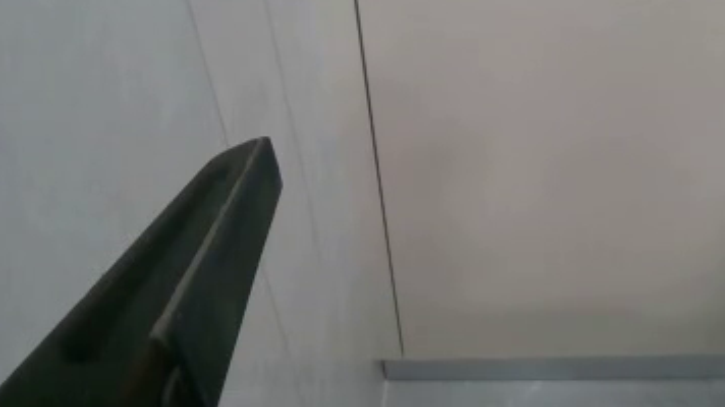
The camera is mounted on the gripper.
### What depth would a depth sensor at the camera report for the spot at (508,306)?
Around 822 mm.

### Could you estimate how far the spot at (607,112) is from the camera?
I'd estimate 628 mm.

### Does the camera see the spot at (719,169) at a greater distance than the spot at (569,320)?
No

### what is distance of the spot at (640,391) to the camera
The camera is 808 mm from the spot at (640,391).

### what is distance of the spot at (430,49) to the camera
Approximately 612 mm.

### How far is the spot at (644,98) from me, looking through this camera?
About 612 mm.

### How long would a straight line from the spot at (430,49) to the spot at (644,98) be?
~214 mm

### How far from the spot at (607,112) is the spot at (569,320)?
They're about 316 mm apart.

